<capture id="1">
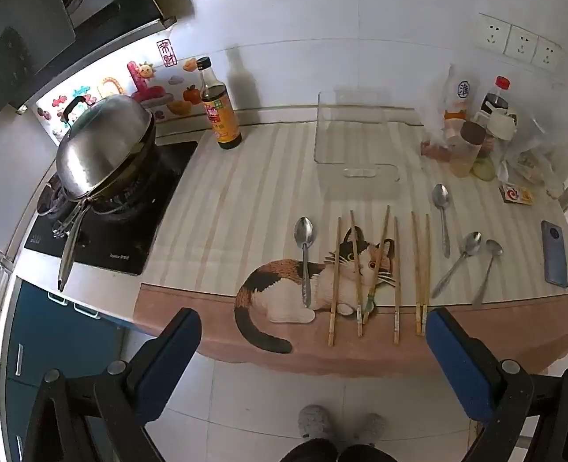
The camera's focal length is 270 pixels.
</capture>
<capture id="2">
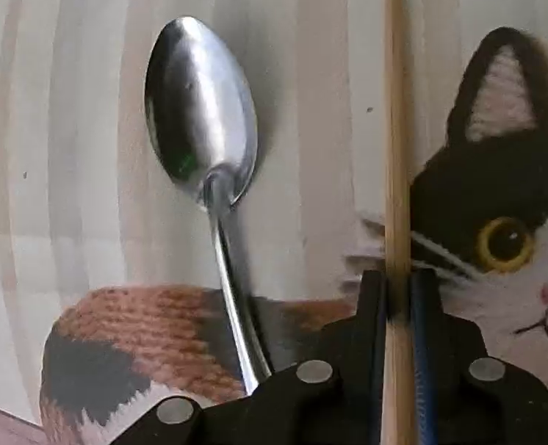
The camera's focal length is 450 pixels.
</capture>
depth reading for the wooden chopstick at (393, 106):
117 mm
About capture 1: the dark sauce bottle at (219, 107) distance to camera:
539 mm
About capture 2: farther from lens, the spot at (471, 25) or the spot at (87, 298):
the spot at (87, 298)
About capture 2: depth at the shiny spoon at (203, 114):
120 mm
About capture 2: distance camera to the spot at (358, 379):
79 mm
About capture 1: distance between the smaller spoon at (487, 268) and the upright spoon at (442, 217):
133 mm
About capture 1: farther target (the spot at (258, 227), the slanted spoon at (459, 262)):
the spot at (258, 227)
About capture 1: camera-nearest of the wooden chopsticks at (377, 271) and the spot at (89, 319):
the wooden chopsticks at (377, 271)
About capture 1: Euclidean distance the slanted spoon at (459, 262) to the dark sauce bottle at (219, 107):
573 mm
